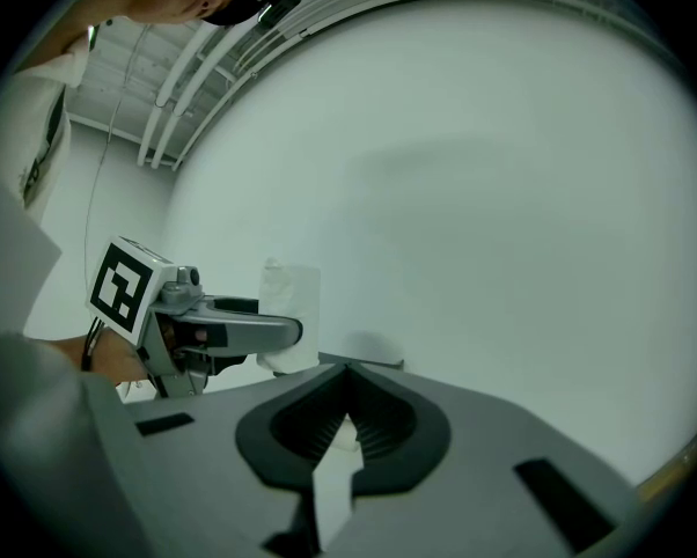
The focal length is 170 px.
What distance is there between the surface at (351, 130) and the surface at (356, 202)?

5.8 in.

Report the depth value at the surface at (222, 151).

19.0 in.

What is the direct line distance between the surface at (265, 303) and the surface at (213, 365)?

3.7 in.

I'm trying to tell which is farther from the camera, the surface at (265, 303) or the surface at (388, 298).

The surface at (388, 298).

How far is the surface at (388, 298) located from the surface at (222, 151)?

30.3 in.

Figure out whether the surface at (213, 365) or the surface at (351, 130) is nearer the camera.

The surface at (213, 365).

What is the depth value of the surface at (302, 278)?

6.0 in.

Depth of the surface at (356, 202) from the viewer?

9.6 in.

